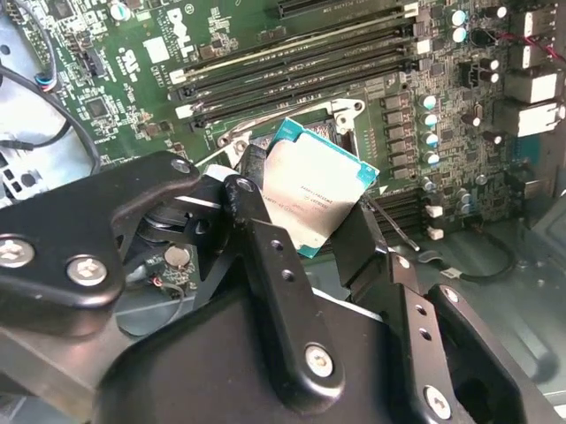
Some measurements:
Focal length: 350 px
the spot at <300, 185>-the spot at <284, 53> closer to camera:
spot at <300, 185>
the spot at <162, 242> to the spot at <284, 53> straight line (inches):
6.5
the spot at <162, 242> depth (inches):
3.9
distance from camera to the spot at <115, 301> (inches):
2.4
